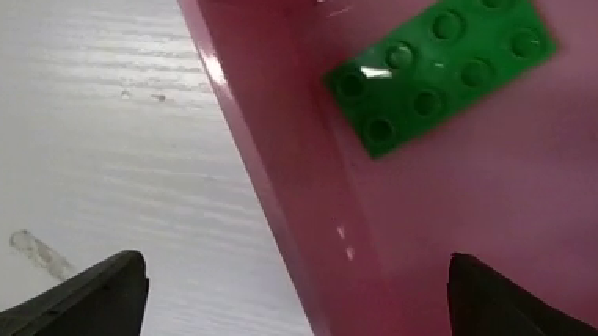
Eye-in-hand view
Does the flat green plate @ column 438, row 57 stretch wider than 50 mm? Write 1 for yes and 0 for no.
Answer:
0
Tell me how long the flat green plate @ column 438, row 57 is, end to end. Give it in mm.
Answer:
65 mm
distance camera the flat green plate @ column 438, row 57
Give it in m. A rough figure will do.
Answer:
0.19 m
